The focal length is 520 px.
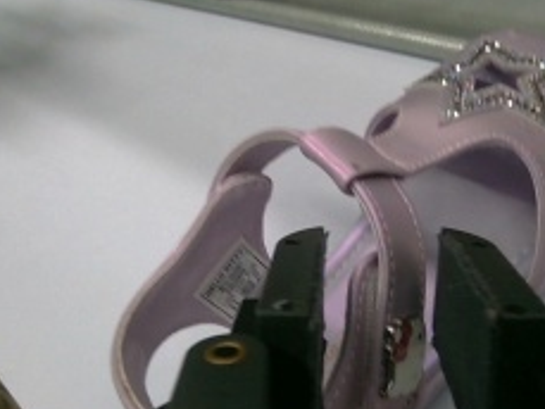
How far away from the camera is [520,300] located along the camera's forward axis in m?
0.07

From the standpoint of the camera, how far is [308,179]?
8.03 inches

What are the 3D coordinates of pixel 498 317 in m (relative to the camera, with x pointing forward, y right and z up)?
(0.066, 0.030, -0.015)

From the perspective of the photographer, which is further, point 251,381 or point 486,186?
point 486,186

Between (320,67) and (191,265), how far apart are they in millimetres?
156

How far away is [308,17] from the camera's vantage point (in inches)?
10.61

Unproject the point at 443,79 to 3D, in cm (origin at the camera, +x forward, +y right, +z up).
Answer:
(14.8, 5.0, 3.6)

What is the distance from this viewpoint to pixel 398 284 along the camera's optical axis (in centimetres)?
8.3

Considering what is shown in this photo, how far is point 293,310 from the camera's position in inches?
2.81

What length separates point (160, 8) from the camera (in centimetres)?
35.2

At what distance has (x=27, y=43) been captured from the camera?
0.38 meters

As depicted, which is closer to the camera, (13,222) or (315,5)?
(13,222)

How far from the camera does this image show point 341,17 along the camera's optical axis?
25.9cm

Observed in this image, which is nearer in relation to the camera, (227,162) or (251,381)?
(251,381)

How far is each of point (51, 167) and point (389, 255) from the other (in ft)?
0.76

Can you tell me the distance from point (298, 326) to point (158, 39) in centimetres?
28.9

